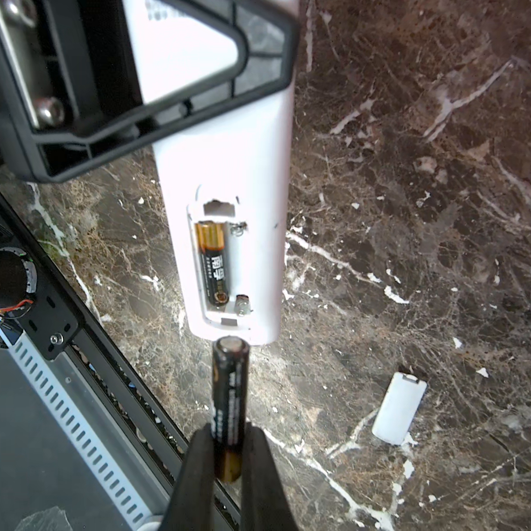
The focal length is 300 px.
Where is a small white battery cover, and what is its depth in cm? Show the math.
Position in the image: (406, 390)
Edges: (384, 441), (412, 375)
Size in the image = √((412 - 384)² + (441 - 375)²) = 72 px
Actual size ≈ 6.1 cm
Depth = focal length × actual size / size in the image = 300 × 6.1 / 72 = 25.4 cm
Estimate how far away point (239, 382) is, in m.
0.079
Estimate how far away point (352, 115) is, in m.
0.254
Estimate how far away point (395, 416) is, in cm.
25.4
